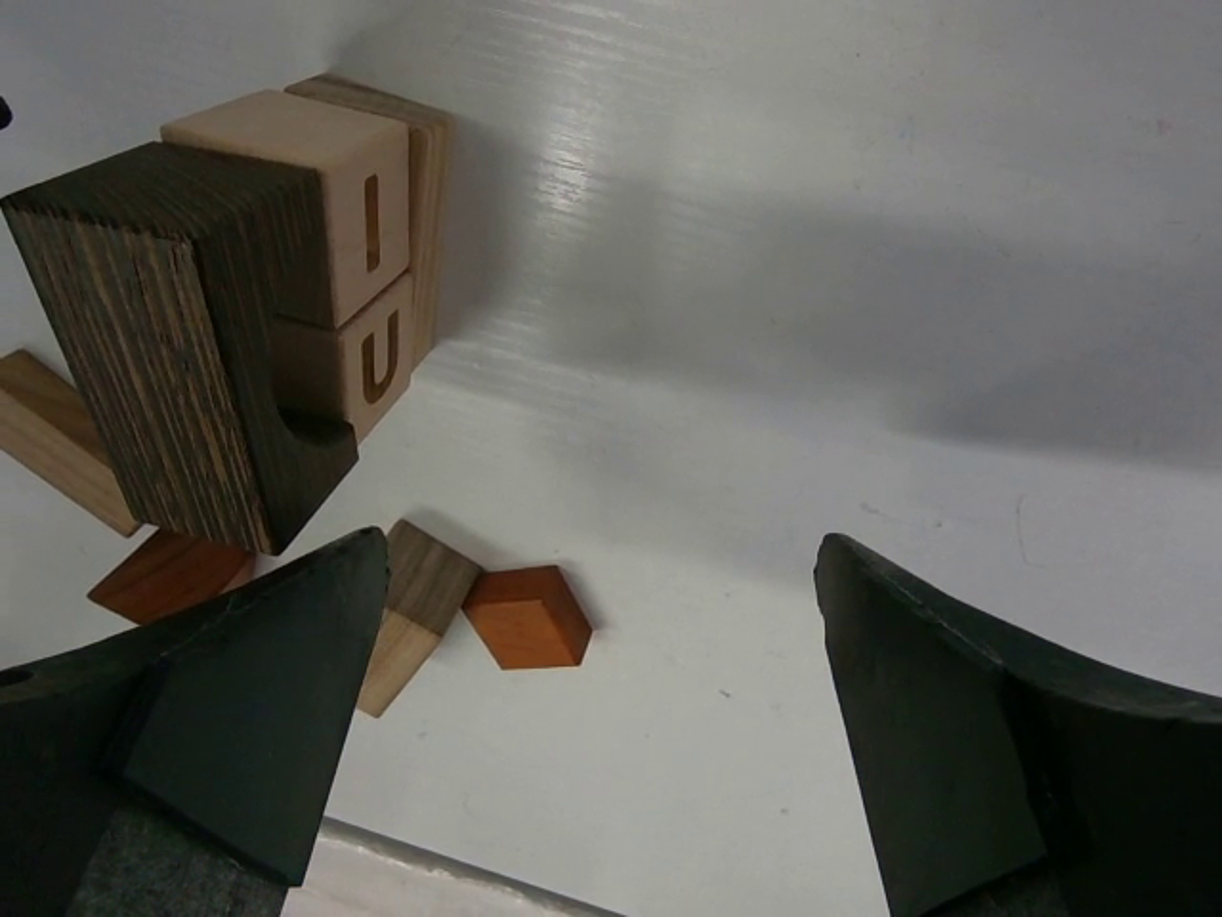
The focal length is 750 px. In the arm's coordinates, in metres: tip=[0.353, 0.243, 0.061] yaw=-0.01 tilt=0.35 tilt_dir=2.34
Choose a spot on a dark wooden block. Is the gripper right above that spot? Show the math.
Dark wooden block: pixel (163, 253)
Spot straight below the gripper: (653, 420)
Offset right in the image ≈ -0.050 m
Offset up in the image ≈ 0.068 m
Image right, in the arm's axes = (cos(yaw), sin(yaw)) = (cos(-0.01), sin(-0.01)) = (1.000, -0.010)
Image up, in the arm's axes = (-sin(yaw), cos(yaw)) = (0.010, 1.000)
Move = offset right × image right + offset up × image up = -0.050 × (1.000, -0.010) + 0.068 × (0.010, 1.000) = (-0.049, 0.069) m
Target = tip + move = (0.353, 0.243) + (-0.049, 0.069) = (0.304, 0.312) m
Length of the move = √((-0.049)² + 0.069²) = 0.085 m
Lined up (within 0.02 m)? 0.085 ≥ 0.02, so no
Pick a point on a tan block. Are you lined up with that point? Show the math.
Tan block: pixel (346, 373)
Spot straight below the gripper: (653, 420)
Offset right in the image ≈ -0.051 m
Offset up in the image ≈ 0.031 m
Image right, in the arm's axes = (cos(yaw), sin(yaw)) = (cos(-0.01), sin(-0.01)) = (1.000, -0.010)
Image up, in the arm's axes = (-sin(yaw), cos(yaw)) = (0.010, 1.000)
Move = offset right × image right + offset up × image up = -0.051 × (1.000, -0.010) + 0.031 × (0.010, 1.000) = (-0.051, 0.032) m
Target = tip + move = (0.353, 0.243) + (-0.051, 0.032) = (0.302, 0.275) m
Length of the move = √((-0.051)² + 0.032²) = 0.060 m
Lined up (within 0.02 m)? 0.060 ≥ 0.02, so no
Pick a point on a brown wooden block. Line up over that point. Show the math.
Brown wooden block: pixel (527, 619)
Spot straight below the gripper: (653, 420)
Offset right in the image ≈ -0.034 m
Offset up in the image ≈ -0.067 m
Image right, in the arm's axes = (cos(yaw), sin(yaw)) = (cos(-0.01), sin(-0.01)) = (1.000, -0.010)
Image up, in the arm's axes = (-sin(yaw), cos(yaw)) = (0.010, 1.000)
Move = offset right × image right + offset up × image up = -0.034 × (1.000, -0.010) + (-0.067) × (0.010, 1.000) = (-0.035, -0.067) m
Target = tip + move = (0.353, 0.243) + (-0.035, -0.067) = (0.318, 0.176) m
Length of the move = √((-0.035)² + (-0.067)²) = 0.076 m
Lined up to begin with (within 0.02 m)? 0.076 ≥ 0.02, so no
